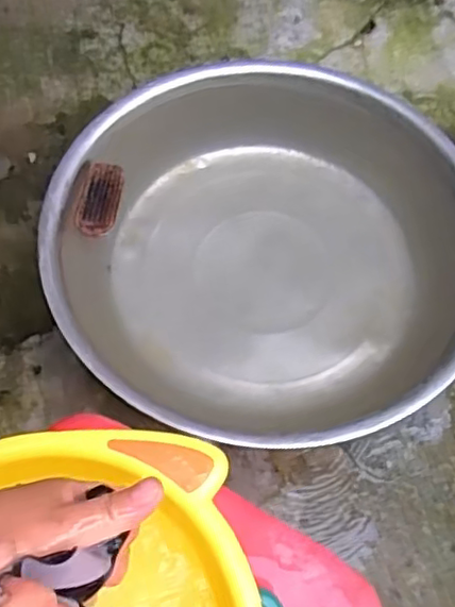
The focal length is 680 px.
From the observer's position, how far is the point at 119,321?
1.011 m

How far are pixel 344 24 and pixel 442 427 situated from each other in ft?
2.745

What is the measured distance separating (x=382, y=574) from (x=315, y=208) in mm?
578

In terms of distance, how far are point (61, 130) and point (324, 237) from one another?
53.8 centimetres

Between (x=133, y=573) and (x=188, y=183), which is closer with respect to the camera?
(x=133, y=573)

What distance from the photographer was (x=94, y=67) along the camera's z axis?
1318mm

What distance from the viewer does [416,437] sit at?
1.023 m

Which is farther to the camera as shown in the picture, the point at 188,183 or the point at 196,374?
the point at 188,183

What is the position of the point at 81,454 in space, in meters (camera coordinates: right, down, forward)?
(-0.095, 0.098, 0.439)

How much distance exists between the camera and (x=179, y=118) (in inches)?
44.40

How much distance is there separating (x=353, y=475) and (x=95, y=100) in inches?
32.95

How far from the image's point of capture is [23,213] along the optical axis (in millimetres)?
1178

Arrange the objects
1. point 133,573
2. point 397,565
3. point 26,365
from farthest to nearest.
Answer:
point 26,365 → point 397,565 → point 133,573

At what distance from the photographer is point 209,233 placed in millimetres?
1114

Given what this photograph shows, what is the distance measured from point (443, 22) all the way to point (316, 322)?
743 millimetres

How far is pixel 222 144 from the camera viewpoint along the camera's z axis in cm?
115.7

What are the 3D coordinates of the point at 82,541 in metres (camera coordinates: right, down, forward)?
(-0.069, 0.114, 0.323)

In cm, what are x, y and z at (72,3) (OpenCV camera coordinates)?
(-31.1, -60.2, 136.6)

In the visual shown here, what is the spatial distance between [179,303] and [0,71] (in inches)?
24.70

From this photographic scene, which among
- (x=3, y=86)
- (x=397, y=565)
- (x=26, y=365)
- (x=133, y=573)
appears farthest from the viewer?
(x=3, y=86)

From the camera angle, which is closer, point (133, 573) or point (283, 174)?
point (133, 573)

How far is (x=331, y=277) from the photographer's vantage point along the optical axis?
3.589 ft

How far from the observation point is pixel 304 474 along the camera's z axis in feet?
3.295
